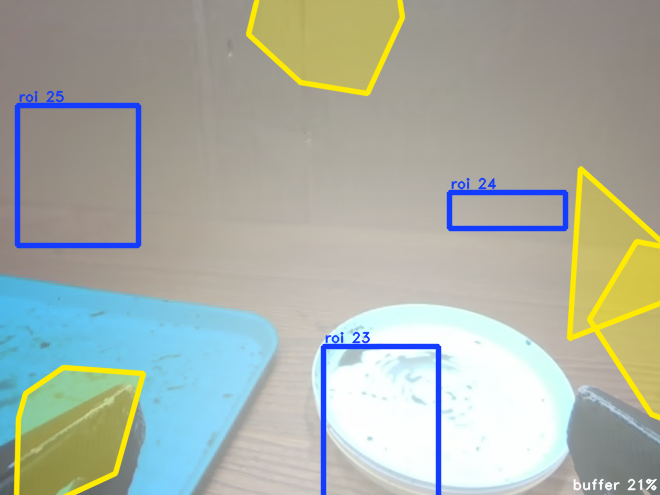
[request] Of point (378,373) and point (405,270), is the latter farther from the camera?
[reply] yes
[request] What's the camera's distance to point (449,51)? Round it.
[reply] 0.51 m
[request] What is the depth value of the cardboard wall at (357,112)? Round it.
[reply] 0.57 m
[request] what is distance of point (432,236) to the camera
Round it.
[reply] 0.60 m
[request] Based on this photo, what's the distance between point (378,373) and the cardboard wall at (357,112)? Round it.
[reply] 0.35 m
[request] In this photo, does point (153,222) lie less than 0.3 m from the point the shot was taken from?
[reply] no
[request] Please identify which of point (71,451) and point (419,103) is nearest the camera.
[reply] point (71,451)
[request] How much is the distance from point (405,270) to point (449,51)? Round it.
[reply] 0.26 m
